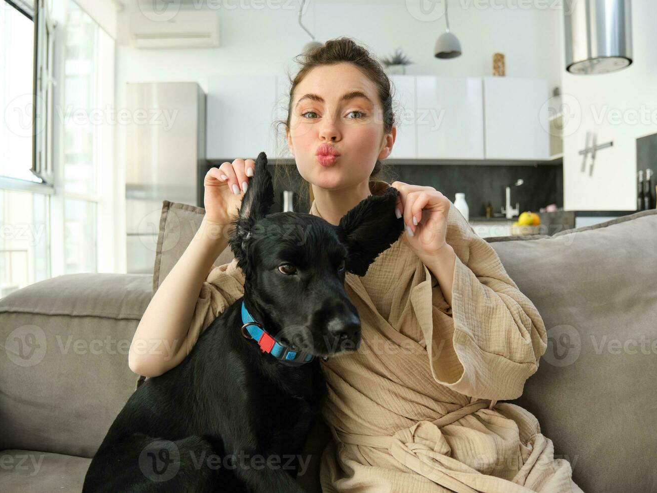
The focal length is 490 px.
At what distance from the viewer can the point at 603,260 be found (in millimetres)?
1246

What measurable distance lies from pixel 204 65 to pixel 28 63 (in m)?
2.03

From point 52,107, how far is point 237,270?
349 cm

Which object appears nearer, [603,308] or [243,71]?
[603,308]

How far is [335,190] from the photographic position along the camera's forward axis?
1.16 m

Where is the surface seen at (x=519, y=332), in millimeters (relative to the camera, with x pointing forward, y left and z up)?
(959, -374, -169)

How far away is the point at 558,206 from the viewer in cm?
556

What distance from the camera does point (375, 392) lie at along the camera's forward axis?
100 centimetres

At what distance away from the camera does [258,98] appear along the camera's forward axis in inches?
202

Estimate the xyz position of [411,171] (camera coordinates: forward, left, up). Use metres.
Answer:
(5.63, -0.95, 0.87)

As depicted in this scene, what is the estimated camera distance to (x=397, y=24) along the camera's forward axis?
18.4ft

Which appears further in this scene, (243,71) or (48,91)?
(243,71)

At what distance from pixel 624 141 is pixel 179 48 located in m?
4.51

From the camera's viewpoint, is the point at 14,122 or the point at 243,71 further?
the point at 243,71

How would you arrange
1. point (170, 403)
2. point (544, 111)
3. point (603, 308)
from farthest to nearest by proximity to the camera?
point (544, 111), point (603, 308), point (170, 403)

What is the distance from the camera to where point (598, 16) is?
3272mm

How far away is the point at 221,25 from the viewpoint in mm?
5475

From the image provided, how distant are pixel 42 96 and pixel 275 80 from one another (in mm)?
2304

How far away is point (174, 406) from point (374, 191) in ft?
2.25

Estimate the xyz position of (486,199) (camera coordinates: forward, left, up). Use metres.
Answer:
(5.69, -1.84, 0.55)

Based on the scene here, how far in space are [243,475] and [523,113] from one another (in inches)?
207

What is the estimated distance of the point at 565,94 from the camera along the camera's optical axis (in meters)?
4.67

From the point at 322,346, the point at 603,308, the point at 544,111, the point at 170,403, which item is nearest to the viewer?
the point at 322,346
